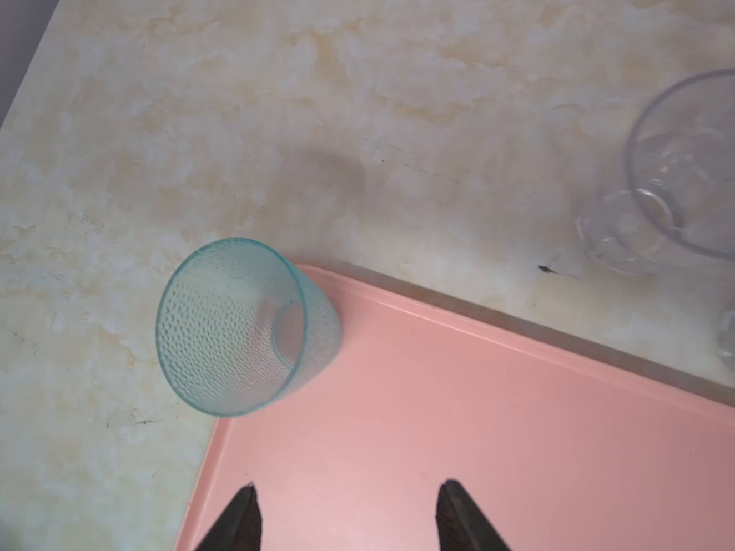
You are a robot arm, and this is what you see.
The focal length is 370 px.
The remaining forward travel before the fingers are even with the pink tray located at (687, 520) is 76 millimeters.
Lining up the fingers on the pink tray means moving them 203 millimeters to the right and 127 millimeters down.
